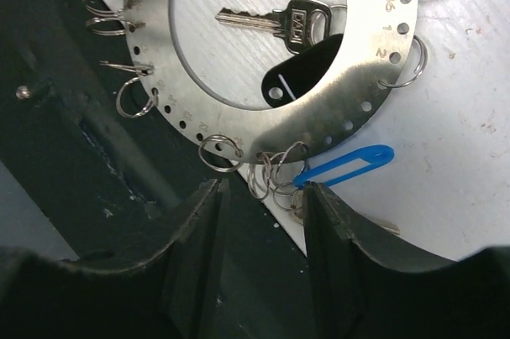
Using screen coordinates where y increases downward, is the dy needed to move a cursor from the blue tag at (349, 164) to the silver key at (289, 22) positive or negative?

Negative.

In standard image coordinates, where y grows downward, which of the silver key at (289, 22) or the blue tag at (349, 164) has the larger y value?

The blue tag.

